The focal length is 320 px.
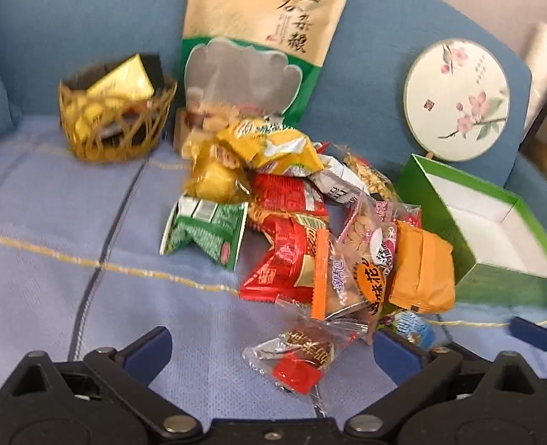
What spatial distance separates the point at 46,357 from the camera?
7.3cm

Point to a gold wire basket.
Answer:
(116, 128)

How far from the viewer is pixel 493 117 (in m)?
0.401

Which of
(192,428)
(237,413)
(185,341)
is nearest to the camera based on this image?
(192,428)

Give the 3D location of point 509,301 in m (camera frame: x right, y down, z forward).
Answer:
(0.312, 0.094, 0.322)

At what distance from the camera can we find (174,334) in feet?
0.615

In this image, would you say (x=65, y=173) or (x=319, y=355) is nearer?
(x=319, y=355)

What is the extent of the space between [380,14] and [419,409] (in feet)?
1.550

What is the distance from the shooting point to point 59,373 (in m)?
0.066

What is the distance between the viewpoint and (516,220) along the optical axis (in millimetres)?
460

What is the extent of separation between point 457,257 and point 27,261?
0.398 m

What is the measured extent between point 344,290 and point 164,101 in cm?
26.4

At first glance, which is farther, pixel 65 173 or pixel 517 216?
pixel 517 216

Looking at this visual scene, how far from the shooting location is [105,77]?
0.866 ft

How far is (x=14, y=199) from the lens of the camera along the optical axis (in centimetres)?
22.6

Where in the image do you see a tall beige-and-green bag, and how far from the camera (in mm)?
[260,46], 313 mm

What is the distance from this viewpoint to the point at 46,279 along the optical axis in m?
0.182

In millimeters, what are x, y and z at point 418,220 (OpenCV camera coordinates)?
(157, -5, 319)

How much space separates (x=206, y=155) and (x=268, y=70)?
12.6 centimetres

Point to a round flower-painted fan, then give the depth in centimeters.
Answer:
(458, 101), 39.4 centimeters
